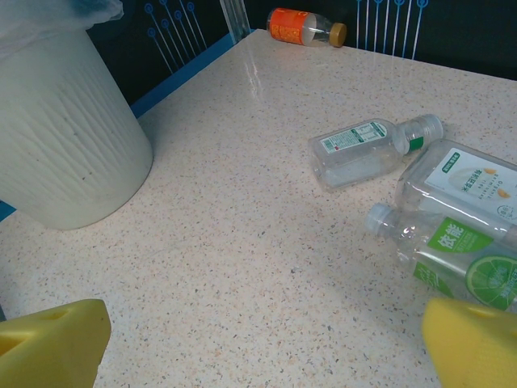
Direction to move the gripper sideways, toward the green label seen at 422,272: right.
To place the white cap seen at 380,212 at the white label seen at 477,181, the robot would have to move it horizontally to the right in the image.
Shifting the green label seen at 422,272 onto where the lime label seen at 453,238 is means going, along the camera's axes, 2.3 centimeters to the right, 3.3 centimeters up and 0.9 centimeters back.
